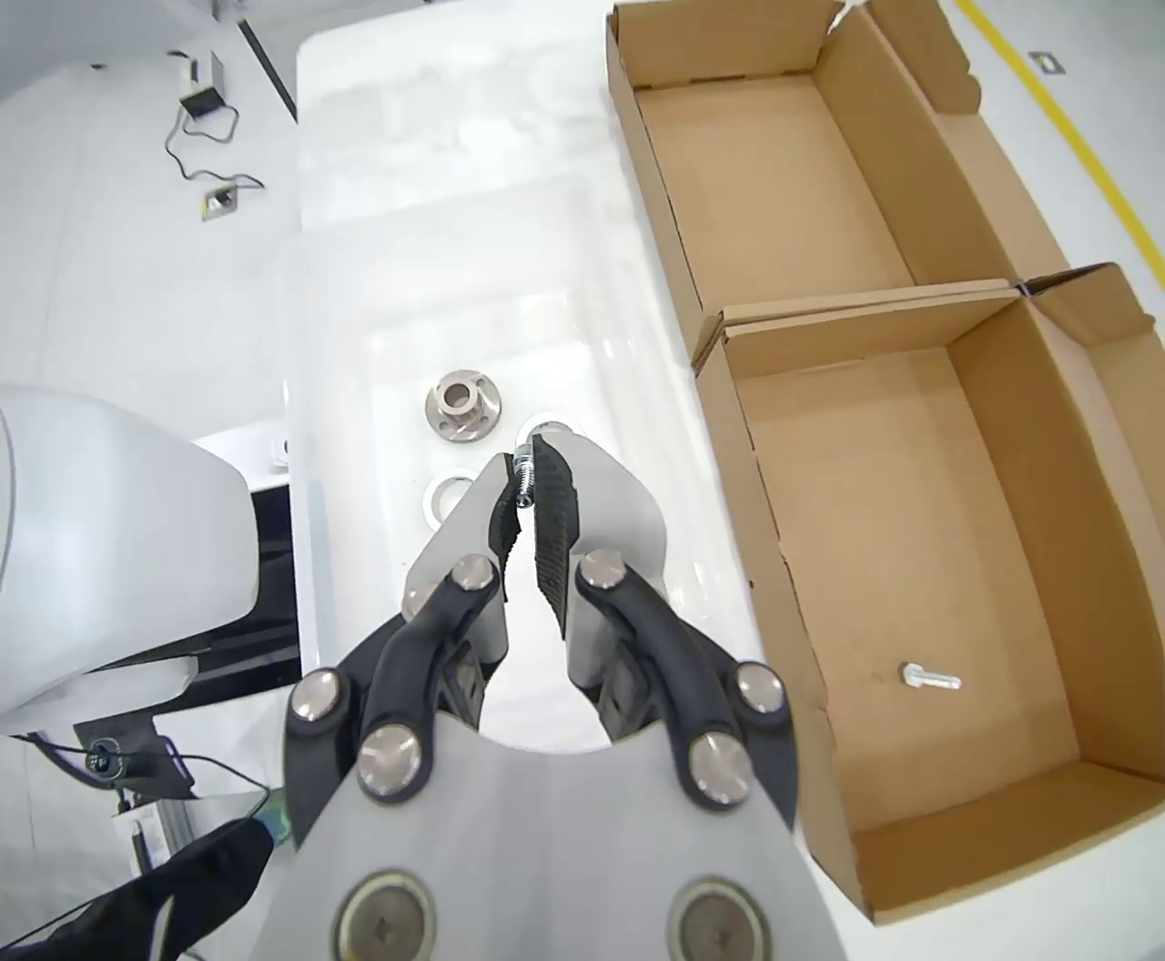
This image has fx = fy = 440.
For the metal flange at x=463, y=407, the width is 5.4 centimeters.
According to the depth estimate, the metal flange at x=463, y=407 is 30.5 centimeters from the camera.
